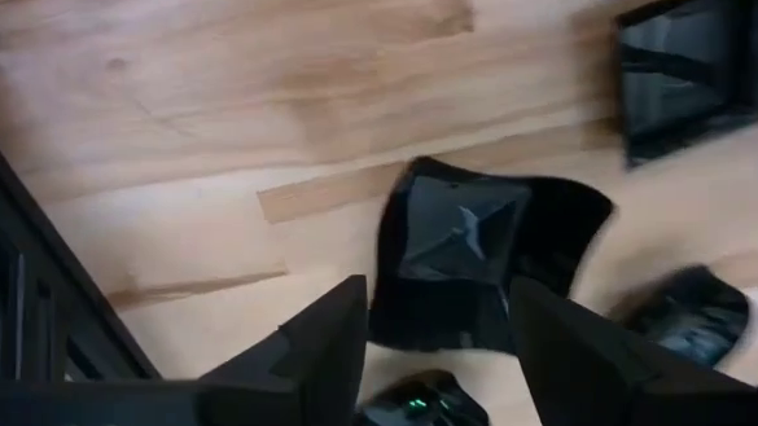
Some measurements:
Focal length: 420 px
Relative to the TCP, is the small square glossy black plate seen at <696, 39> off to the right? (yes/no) yes
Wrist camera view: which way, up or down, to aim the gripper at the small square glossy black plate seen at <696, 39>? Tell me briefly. Move the hand up.
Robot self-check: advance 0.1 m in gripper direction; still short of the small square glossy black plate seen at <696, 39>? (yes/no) no
